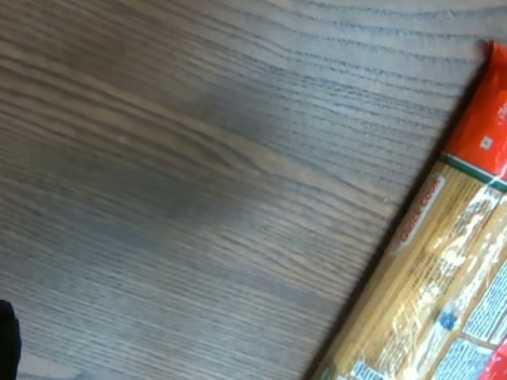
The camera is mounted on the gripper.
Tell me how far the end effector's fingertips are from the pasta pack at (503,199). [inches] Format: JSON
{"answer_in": 7.7}
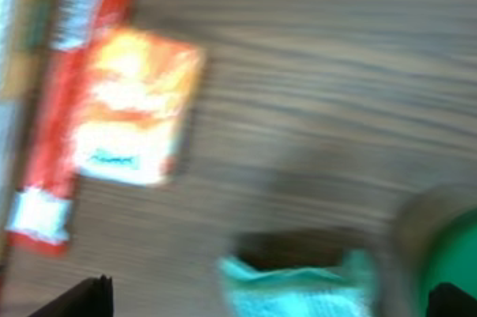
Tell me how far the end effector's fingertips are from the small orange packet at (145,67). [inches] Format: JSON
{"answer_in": 6.1}
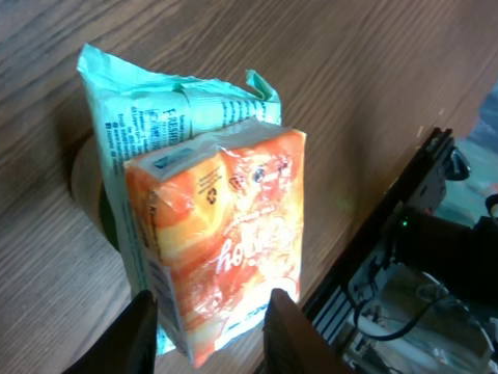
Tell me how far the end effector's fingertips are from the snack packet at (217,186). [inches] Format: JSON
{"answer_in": 1.4}
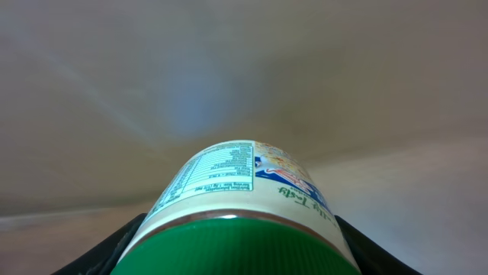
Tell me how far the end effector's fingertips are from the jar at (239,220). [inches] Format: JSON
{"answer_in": 1.5}
